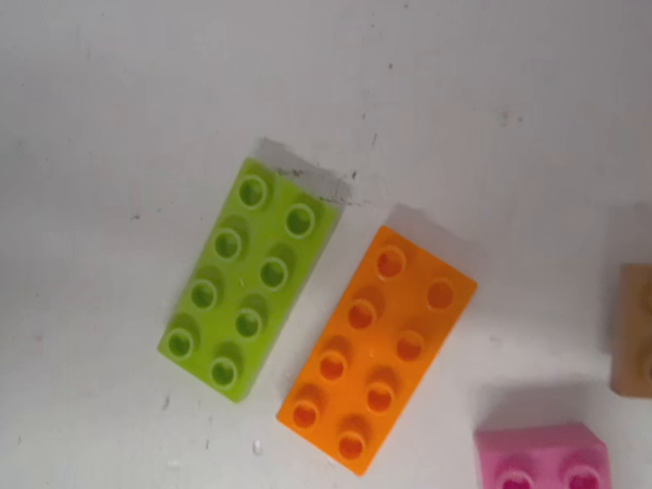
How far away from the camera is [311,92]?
6.71 inches

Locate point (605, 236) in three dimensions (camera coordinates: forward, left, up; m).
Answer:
(0.166, -0.075, 0.001)

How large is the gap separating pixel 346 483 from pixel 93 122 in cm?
13.6

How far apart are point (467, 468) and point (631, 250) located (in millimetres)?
73

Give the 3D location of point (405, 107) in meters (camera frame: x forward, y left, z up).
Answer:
(0.169, -0.021, 0.036)

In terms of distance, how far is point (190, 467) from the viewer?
0.566 feet

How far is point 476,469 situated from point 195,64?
14.4 centimetres

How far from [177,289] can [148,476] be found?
0.062 meters

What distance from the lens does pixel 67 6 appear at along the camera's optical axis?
0.175 m

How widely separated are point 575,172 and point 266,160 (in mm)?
86

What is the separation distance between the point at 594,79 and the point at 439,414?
0.096m

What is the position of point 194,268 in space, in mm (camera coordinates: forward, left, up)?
(172, 43, -7)

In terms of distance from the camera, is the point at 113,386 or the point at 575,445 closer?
the point at 575,445

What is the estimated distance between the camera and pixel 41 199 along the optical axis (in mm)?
175

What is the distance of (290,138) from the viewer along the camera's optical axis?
17.1 cm

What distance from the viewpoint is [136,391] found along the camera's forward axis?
174mm

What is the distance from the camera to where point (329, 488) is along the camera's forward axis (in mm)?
170

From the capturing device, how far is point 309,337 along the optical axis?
0.559 ft

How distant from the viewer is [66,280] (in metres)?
0.175
